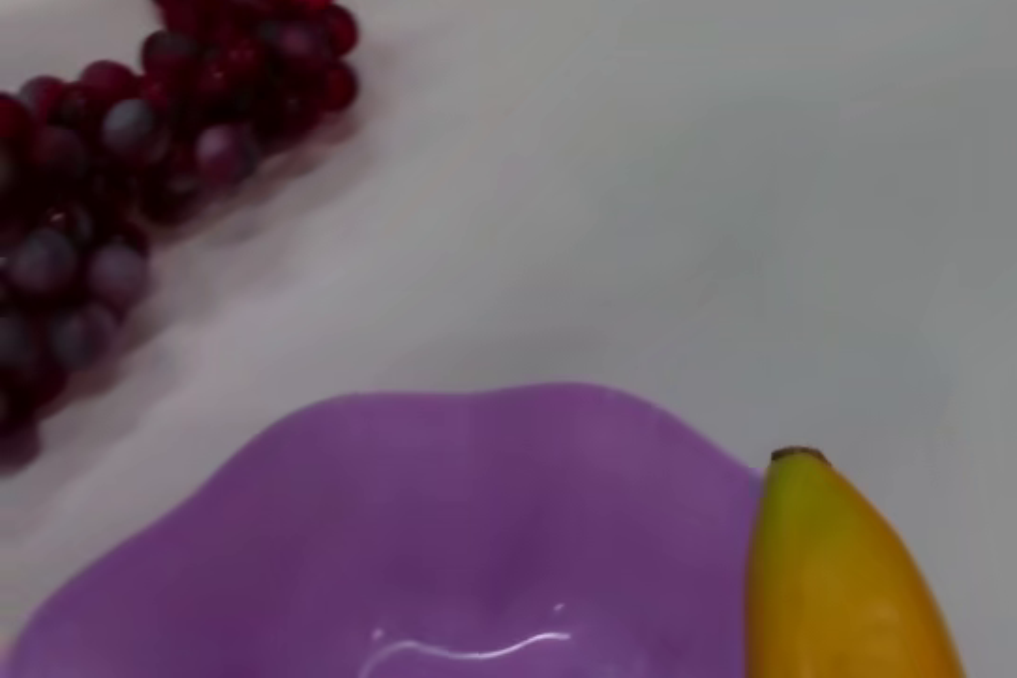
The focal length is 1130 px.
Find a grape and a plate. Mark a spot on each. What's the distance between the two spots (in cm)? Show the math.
Grape: at (139, 141), depth ≈ 33.6 cm
Plate: at (413, 528), depth ≈ 28.9 cm
Gap across the image ≈ 13.5 cm
Depth gap = 33.6 - 28.9 = 4.7 cm
Total distance = sqrt(gap across the image^2 + depth gap^2) = sqrt(13.5^2 + 4.7^2) = 14.3 cm
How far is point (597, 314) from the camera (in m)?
0.368
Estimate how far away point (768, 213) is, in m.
0.404
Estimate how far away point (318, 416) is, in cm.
27.6
